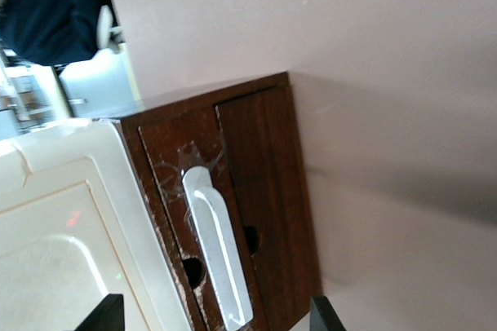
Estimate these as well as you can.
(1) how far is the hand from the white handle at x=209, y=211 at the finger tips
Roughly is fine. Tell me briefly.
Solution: About 16 cm from the white handle.
